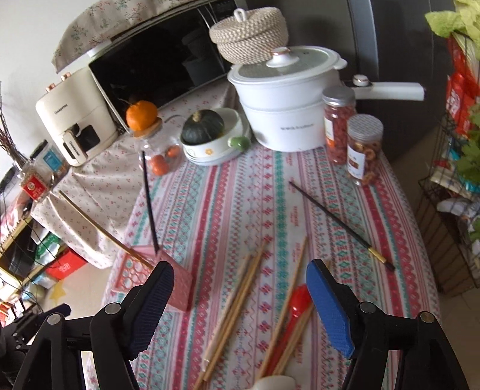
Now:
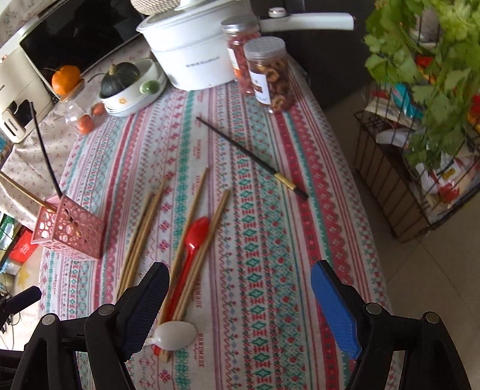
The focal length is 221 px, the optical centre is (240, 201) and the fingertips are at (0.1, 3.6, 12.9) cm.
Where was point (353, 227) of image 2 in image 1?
[427, 294]
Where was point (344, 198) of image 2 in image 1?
[421, 270]
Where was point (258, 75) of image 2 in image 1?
[358, 153]
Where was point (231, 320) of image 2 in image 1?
[328, 373]
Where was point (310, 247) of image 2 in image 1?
[396, 311]
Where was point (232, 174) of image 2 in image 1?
[331, 245]
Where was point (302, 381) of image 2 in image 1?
out of view
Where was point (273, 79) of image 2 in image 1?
[369, 157]
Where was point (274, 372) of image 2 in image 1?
out of view
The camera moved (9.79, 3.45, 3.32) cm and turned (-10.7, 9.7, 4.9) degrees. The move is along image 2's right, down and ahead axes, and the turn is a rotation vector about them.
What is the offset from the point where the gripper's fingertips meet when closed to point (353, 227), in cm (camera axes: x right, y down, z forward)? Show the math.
Match in image 1: (427, 294)
Lens distortion: too large to triangulate
Depth by eye ≈ 23.2 cm
Right of the camera ≈ 13.1 cm
Down from the camera ≈ 3.0 cm
Offset = (right, down, depth) − fingertips = (13.1, 3.0, 23.2) − (0.1, 3.6, 12.9) = (13.0, -0.6, 10.3) cm
Between the fingers? no
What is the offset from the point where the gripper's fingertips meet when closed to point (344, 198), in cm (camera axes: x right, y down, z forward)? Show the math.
Match in image 1: (421, 270)
Lens distortion: too large to triangulate
Depth by eye ≈ 25.0 cm
Right of the camera ≈ 12.7 cm
Down from the camera ≈ -0.4 cm
Offset = (right, down, depth) − fingertips = (12.7, -0.4, 25.0) − (0.1, 3.6, 12.9) = (12.6, -4.0, 12.1) cm
Between the fingers? no
